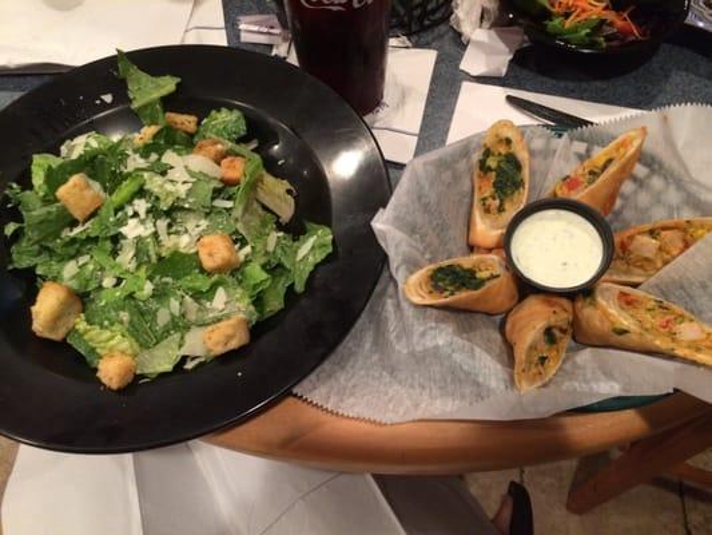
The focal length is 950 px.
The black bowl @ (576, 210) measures 7.1 cm across.
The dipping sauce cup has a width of 6.9 cm.
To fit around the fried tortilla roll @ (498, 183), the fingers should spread 3.7 cm.
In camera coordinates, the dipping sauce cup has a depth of 61.2 cm.
